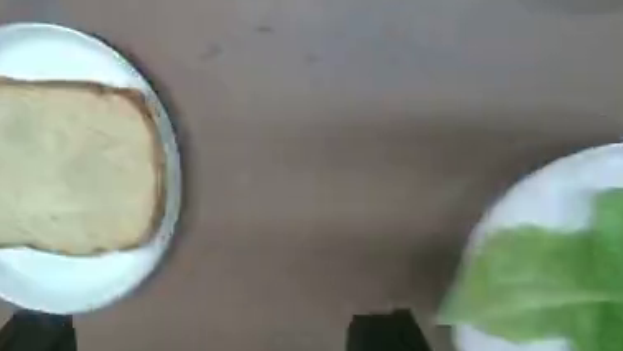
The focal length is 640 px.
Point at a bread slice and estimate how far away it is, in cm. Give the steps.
Position in the image: (61, 154)
Edge pixels: (59, 81), (59, 252)
Size in the image = 252 - 81 = 171 px
Physical size ≈ 10.7 cm
Distance = focal length * physical size / size in the image = 640 * 10.7 / 171 = 40.0 cm
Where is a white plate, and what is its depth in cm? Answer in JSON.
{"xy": [37, 280], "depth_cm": 42.0}
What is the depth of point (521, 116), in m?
0.336
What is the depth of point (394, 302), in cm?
36.6
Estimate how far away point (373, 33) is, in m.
0.352
